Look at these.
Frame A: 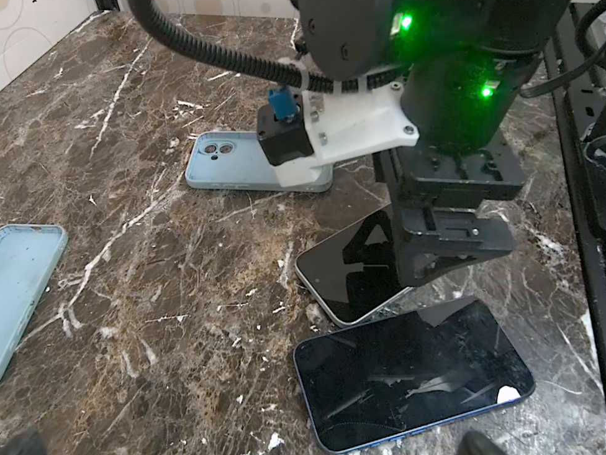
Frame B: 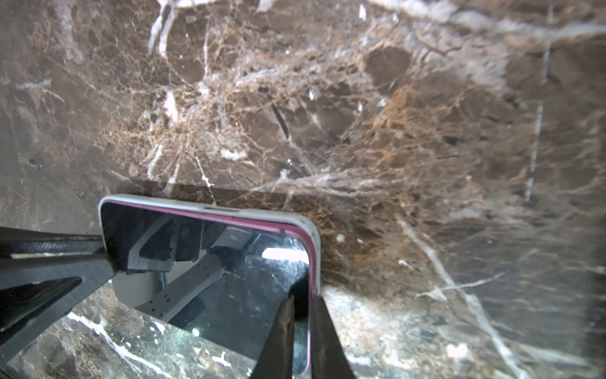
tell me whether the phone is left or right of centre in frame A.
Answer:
right
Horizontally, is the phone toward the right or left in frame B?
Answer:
left
